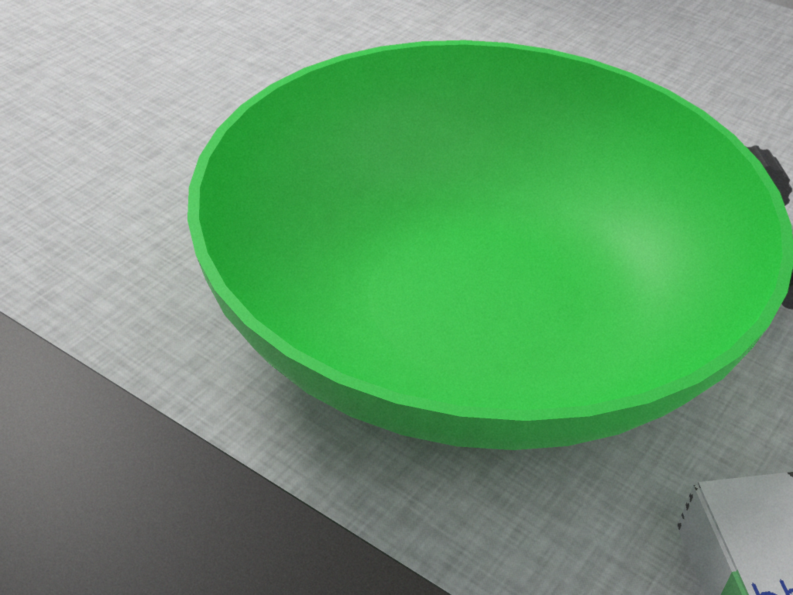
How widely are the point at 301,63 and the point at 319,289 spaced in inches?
5.49

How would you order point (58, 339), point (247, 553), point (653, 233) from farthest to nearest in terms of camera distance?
1. point (653, 233)
2. point (58, 339)
3. point (247, 553)

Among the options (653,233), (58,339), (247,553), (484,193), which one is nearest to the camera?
(247,553)

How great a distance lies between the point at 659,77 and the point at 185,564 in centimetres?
29.6

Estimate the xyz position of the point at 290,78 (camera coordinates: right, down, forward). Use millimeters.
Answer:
(-33, -68, 314)

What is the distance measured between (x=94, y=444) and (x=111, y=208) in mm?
140

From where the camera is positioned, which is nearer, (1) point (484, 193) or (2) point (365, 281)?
(2) point (365, 281)

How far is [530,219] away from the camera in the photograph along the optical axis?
33.1 centimetres

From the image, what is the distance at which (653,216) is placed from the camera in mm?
316

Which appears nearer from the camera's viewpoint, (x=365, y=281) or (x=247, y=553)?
(x=247, y=553)

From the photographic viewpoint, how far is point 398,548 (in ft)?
0.80

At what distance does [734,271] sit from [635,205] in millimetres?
47

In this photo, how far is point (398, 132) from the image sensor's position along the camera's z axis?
13.30 inches

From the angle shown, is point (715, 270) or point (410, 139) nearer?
point (715, 270)

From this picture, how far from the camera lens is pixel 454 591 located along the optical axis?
0.24m

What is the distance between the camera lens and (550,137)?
1.108 ft

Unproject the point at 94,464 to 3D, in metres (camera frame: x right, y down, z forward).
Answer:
(-0.062, 0.035, 0.208)

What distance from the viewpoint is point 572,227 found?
32.7 cm

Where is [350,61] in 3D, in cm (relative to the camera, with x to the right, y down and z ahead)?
(-1.5, -7.6, 32.5)

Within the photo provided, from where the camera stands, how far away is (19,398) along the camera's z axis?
0.723ft

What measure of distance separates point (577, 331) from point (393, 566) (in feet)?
0.40

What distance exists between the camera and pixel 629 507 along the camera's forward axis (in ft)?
0.84

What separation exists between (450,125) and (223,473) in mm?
172
